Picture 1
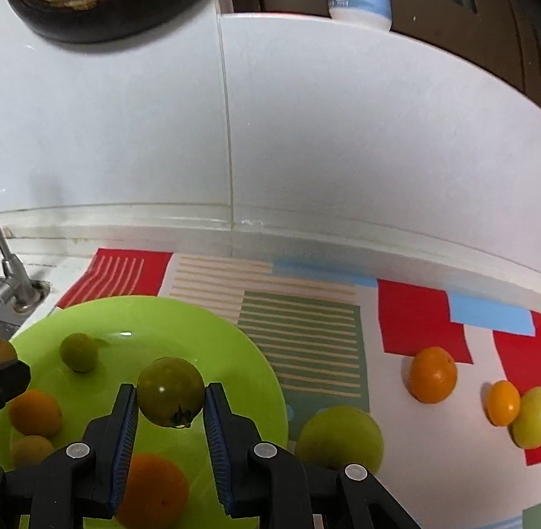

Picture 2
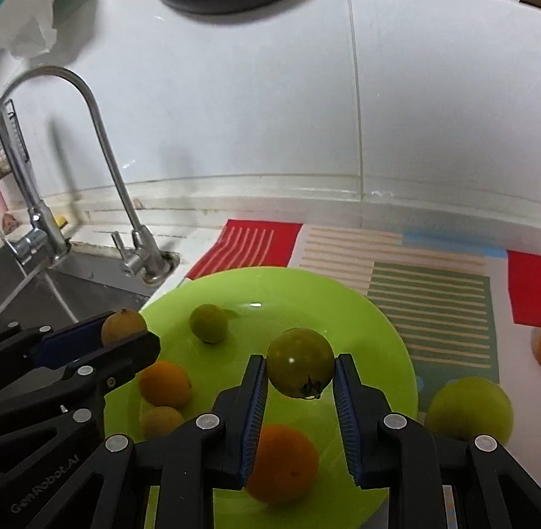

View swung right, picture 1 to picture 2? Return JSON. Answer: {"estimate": "no"}
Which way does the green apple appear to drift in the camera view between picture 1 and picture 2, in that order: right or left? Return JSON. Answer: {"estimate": "right"}
